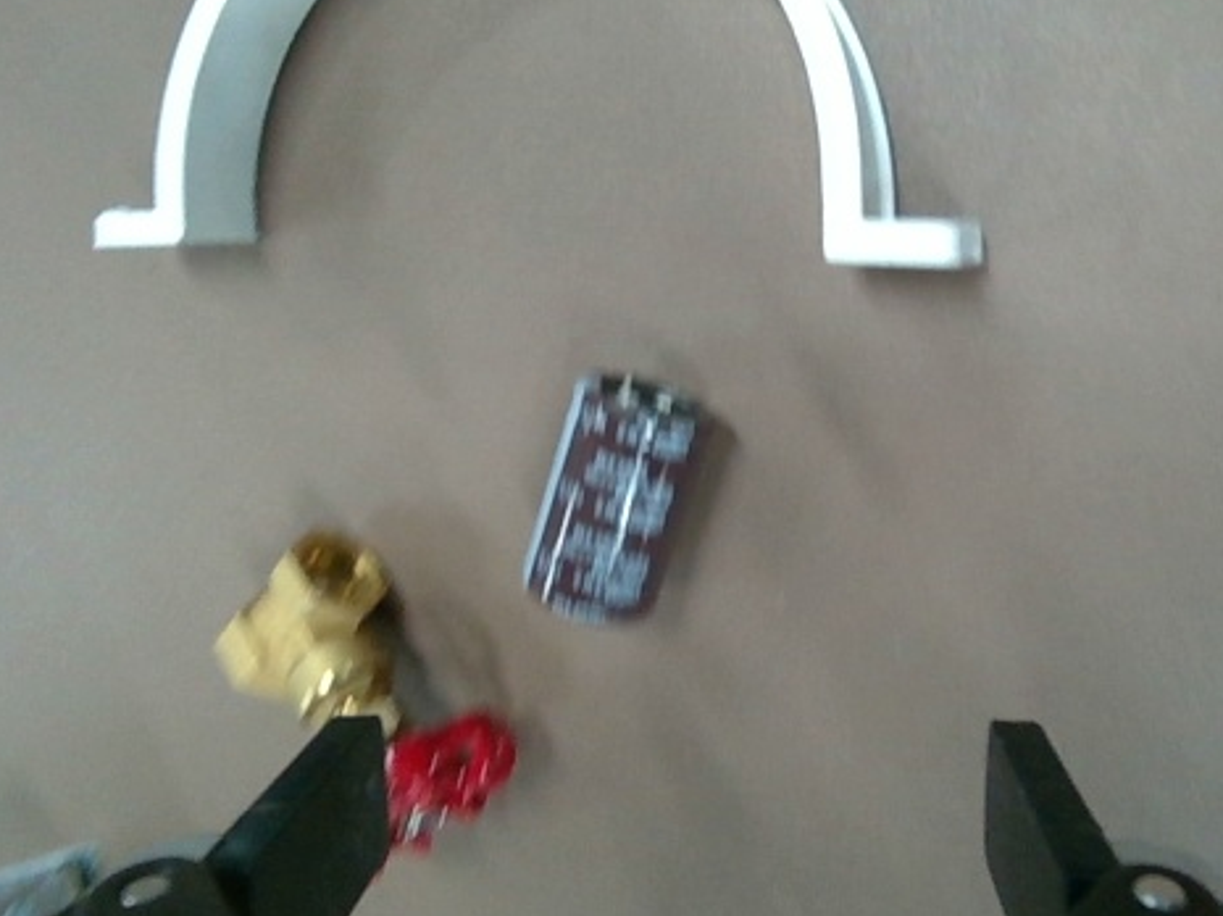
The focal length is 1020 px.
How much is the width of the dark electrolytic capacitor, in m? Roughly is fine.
0.03 m
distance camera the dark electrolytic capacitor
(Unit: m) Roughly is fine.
0.20 m
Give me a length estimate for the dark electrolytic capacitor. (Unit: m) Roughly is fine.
0.05 m
